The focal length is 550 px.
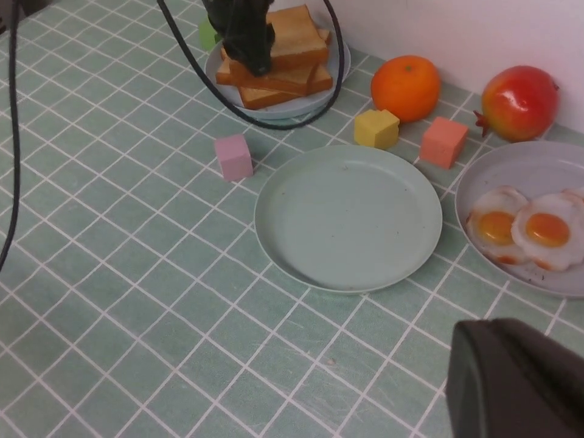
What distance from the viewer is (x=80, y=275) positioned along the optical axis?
0.550m

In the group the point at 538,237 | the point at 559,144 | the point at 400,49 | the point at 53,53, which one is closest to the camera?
the point at 538,237

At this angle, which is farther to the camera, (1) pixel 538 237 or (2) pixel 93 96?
(2) pixel 93 96

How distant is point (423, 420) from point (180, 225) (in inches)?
11.97

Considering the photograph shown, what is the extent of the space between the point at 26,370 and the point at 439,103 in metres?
0.529

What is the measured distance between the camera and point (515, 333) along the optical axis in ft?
0.335

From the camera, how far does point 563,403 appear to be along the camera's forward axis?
87 mm

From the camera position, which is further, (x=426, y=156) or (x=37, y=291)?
(x=426, y=156)

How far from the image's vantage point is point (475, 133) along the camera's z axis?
2.095ft

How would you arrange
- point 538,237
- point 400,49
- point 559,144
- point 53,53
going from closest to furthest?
point 538,237 < point 559,144 < point 400,49 < point 53,53

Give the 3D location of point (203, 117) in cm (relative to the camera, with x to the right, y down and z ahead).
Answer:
(-11.0, -12.6, 68.2)

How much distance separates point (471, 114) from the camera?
0.656 metres

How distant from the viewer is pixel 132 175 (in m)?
0.629

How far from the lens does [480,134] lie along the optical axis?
0.637 meters

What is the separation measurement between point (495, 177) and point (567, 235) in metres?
0.096

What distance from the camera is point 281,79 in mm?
639

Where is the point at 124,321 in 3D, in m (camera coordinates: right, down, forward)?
(-0.159, 0.097, 0.516)

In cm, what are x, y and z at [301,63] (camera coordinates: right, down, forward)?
(1.1, -18.3, 65.4)

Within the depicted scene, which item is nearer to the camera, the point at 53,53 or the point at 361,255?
the point at 361,255

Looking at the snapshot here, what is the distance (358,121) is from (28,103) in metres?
0.433

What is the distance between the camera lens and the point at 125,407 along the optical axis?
465 mm

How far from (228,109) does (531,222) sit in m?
0.368

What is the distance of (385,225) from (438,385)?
0.167m
